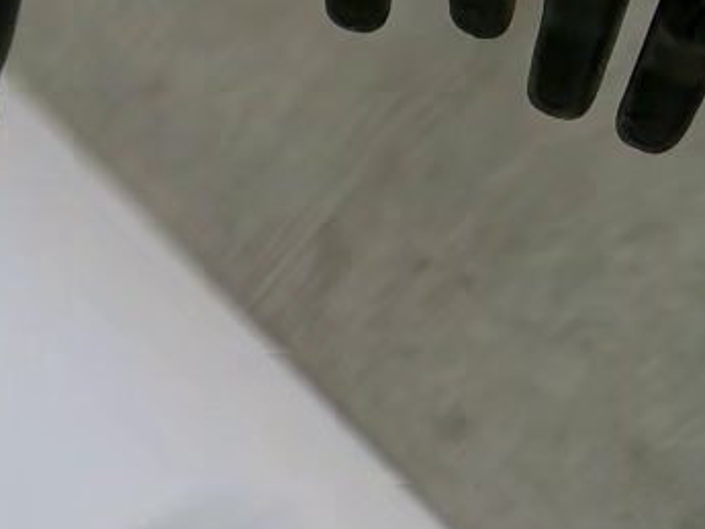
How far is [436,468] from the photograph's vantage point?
67.5cm

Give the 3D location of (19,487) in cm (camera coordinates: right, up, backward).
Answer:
(-17.0, -11.3, -39.8)

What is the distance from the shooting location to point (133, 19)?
30.38 inches

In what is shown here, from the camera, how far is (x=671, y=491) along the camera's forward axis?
0.608 meters

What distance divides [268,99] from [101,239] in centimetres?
19.2

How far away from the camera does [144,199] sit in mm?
773

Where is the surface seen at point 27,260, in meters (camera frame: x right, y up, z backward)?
(-0.236, 0.003, -0.579)

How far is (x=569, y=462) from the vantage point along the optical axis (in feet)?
2.083

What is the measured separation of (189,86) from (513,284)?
1.146 ft

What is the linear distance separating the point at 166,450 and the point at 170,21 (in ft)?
1.408

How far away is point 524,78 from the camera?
64.2 cm

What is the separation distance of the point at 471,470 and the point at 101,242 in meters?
0.364

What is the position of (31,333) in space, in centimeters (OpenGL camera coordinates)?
(-20.7, -4.5, -51.2)

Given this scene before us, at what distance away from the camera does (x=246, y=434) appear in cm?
58.5

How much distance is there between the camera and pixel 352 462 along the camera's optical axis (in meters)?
0.656

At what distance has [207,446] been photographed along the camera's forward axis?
0.541 meters

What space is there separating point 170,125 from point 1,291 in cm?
28.2

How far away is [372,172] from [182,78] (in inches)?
8.22
